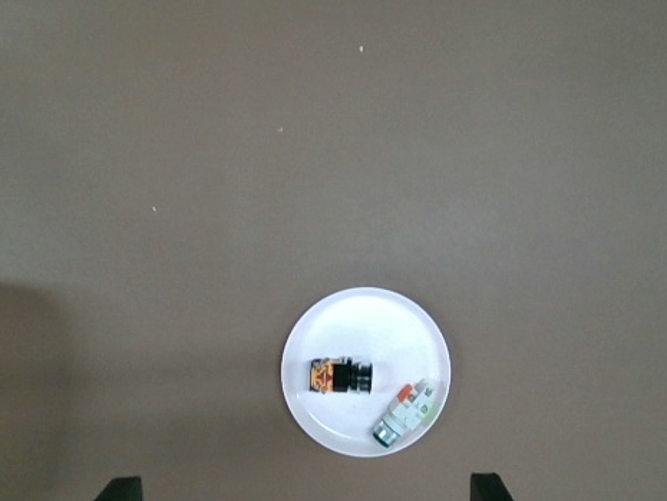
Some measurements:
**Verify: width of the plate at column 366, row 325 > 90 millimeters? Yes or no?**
Yes

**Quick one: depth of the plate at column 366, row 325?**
0.616 meters from the camera.

